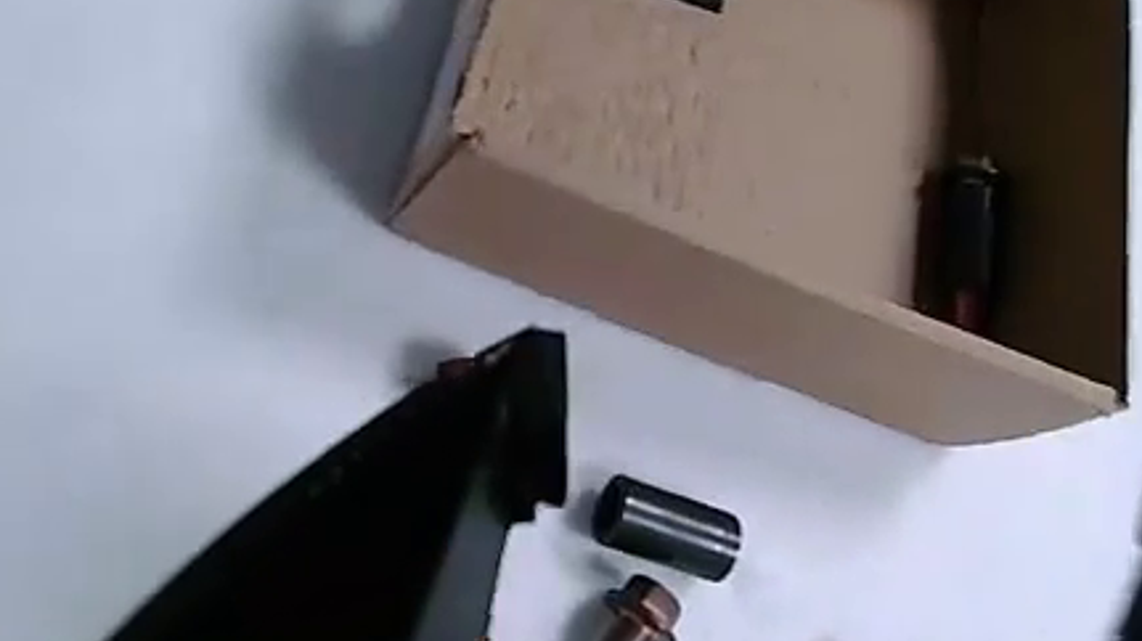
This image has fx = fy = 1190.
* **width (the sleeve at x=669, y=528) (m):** 0.016
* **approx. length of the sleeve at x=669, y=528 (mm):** 37
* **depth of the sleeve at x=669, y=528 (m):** 0.293
